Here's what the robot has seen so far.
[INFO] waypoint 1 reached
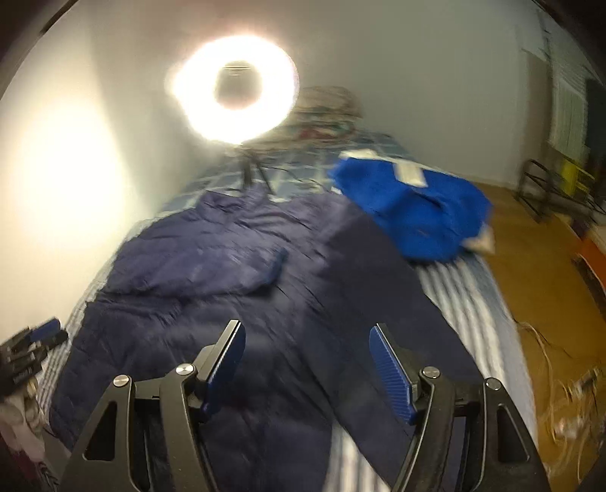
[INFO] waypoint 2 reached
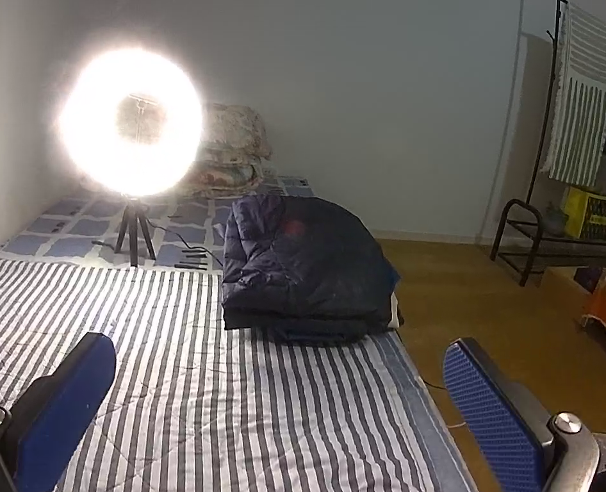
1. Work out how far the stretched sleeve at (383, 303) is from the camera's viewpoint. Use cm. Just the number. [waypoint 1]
31.9
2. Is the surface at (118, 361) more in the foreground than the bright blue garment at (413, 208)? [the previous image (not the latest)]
yes
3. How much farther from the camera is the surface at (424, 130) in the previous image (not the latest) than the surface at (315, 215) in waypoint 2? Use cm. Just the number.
55.9
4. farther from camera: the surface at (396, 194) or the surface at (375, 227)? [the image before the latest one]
surface at (396, 194)
